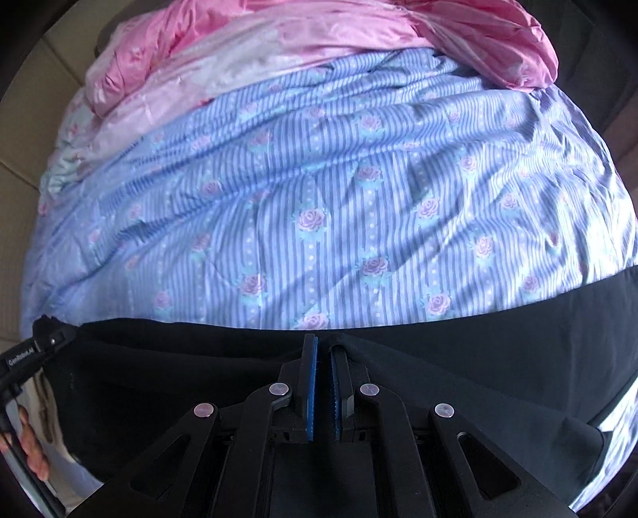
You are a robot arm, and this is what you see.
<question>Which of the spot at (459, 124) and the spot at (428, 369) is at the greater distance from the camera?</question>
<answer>the spot at (459, 124)</answer>
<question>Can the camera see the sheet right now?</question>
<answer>yes</answer>
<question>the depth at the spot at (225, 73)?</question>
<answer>~22.8 centimetres</answer>
